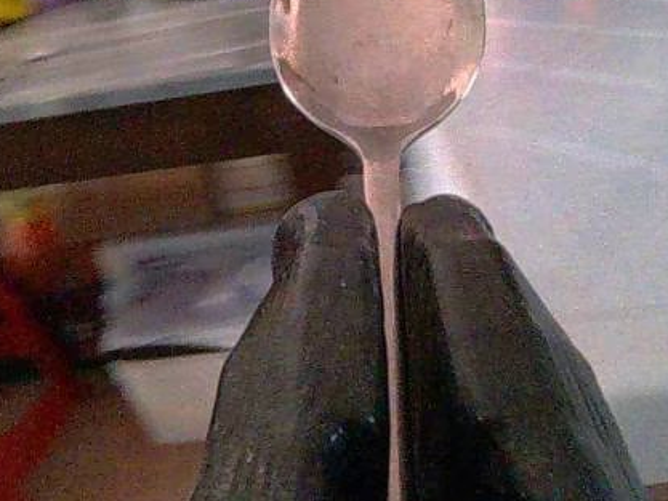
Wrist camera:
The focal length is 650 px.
Looking at this photo, what's the depth of pixel (x=433, y=23)?
=> ~12.3 centimetres
Could you estimate how far pixel (x=350, y=200) is from the camera?
=> ~10.1 centimetres
Is pixel (x=156, y=95) or pixel (x=109, y=287) the nearer one?
=> Pixel (x=156, y=95)
What's the distance from my viewpoint to pixel (x=7, y=296)?
=> ~108.4 centimetres
What's nearer the camera in this picture, pixel (x=404, y=140) or pixel (x=394, y=336)?
=> Pixel (x=394, y=336)
I'm wondering how far pixel (x=156, y=95) is from pixel (x=7, y=296).
=> ~69.0 centimetres
